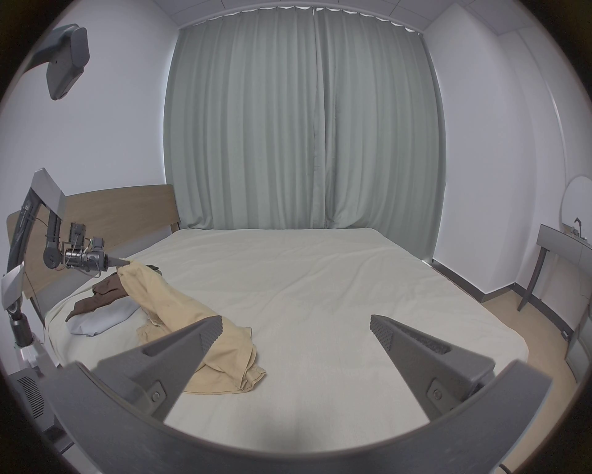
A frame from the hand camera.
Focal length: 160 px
Check whether the surface at (327,374) lies at a greater depth than the surface at (274,357).
A. Yes
B. No
B
How far is the surface at (395,245) from me, looking through this camera?
A. 47.6 cm
B. 473.3 cm
C. 220.1 cm
D. 102.4 cm
D
Figure out whether the surface at (232,373) or the surface at (216,115) is nearer the camera.
A. the surface at (216,115)
B. the surface at (232,373)
B
whats closer to the camera the surface at (385,141) or the surface at (174,295)
A. the surface at (174,295)
B. the surface at (385,141)
A
How far apart, point to point, are the surface at (174,295) and the surface at (385,141)?
A. 56.7 cm
B. 295.8 cm
C. 170.6 cm
D. 98.3 cm
C
Calculate the distance from the surface at (232,373) to the surface at (327,374).
A. 29.8 cm
B. 20.1 cm
B
